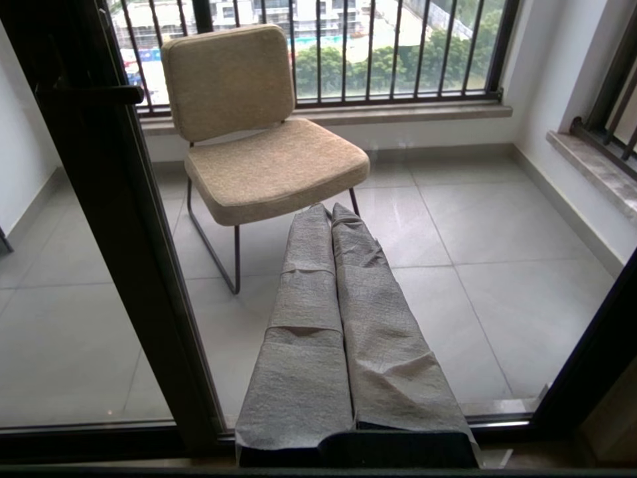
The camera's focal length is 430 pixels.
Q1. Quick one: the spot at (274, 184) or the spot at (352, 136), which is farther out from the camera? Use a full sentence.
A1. Of the two, the spot at (352, 136) and the spot at (274, 184), the farther is the spot at (352, 136).

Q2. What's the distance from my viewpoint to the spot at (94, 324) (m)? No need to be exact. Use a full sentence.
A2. Looking through the camera, the spot at (94, 324) is about 1.6 m away.

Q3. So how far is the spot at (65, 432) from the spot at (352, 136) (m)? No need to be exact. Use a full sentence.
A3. The spot at (65, 432) and the spot at (352, 136) are 1.9 m apart.

